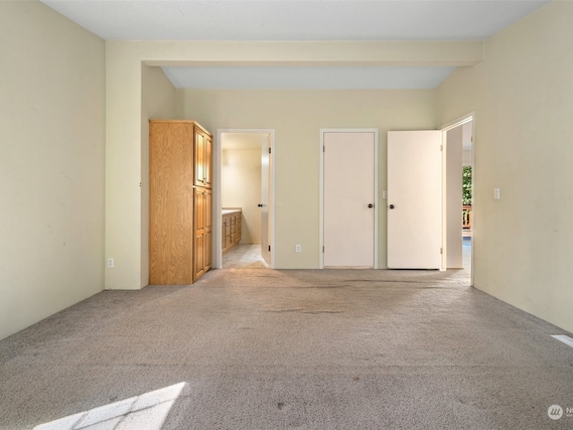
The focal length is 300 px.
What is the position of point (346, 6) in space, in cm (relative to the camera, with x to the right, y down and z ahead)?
(53, -181, 261)

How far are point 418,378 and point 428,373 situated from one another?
92 millimetres

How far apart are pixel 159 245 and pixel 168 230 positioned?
0.68 ft

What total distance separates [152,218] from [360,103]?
3258 millimetres

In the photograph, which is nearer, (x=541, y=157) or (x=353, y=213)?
(x=541, y=157)

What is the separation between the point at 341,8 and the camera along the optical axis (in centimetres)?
264

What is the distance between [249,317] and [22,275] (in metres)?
1.74

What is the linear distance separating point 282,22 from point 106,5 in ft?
5.04

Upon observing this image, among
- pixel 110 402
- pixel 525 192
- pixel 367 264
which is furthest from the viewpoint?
pixel 367 264

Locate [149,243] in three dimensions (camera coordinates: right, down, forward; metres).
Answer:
(-1.59, 0.33, 3.60)

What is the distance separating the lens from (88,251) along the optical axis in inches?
124

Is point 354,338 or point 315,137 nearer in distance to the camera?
point 354,338

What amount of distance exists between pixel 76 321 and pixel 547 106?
423 cm

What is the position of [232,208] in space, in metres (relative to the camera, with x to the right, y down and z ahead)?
(-1.40, -0.16, 7.94)

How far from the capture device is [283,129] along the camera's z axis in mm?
4487

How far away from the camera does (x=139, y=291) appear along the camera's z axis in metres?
3.35

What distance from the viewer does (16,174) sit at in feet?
7.61

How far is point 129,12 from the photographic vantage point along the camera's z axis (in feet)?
9.18

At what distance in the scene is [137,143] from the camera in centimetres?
340

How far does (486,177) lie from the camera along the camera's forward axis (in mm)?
3203

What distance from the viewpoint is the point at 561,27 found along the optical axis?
7.47ft

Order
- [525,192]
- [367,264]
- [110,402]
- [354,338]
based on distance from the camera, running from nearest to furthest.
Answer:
[110,402] < [354,338] < [525,192] < [367,264]

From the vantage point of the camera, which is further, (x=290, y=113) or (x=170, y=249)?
(x=290, y=113)
